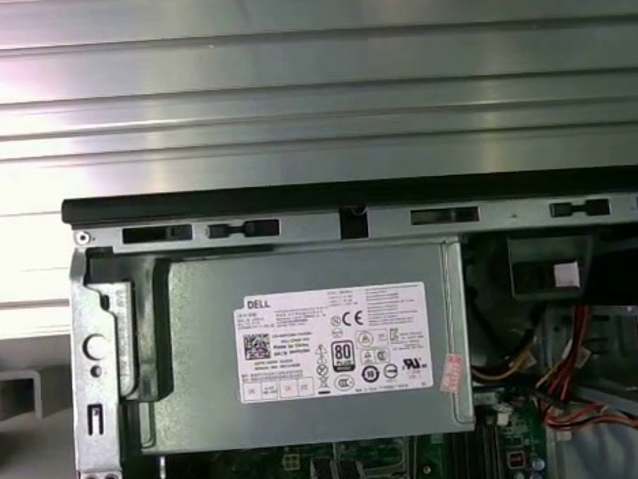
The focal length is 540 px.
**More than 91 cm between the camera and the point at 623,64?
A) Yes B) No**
B

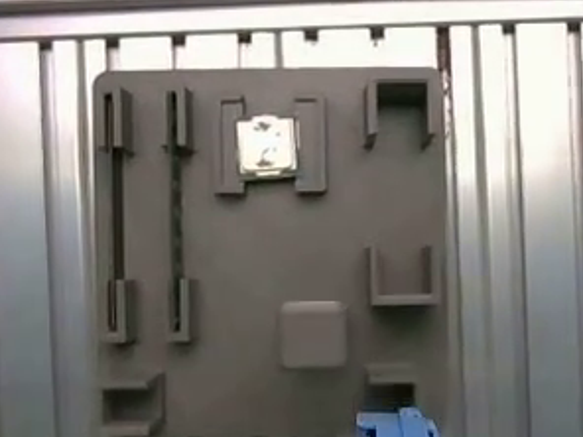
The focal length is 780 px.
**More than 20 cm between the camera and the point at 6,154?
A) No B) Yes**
B

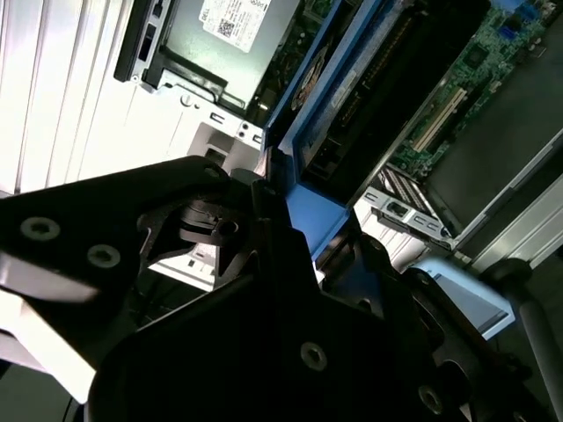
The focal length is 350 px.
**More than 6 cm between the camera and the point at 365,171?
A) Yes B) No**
A

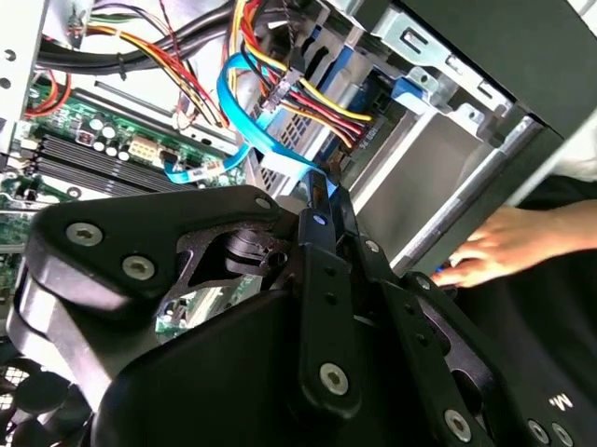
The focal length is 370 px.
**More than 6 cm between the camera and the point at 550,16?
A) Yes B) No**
A

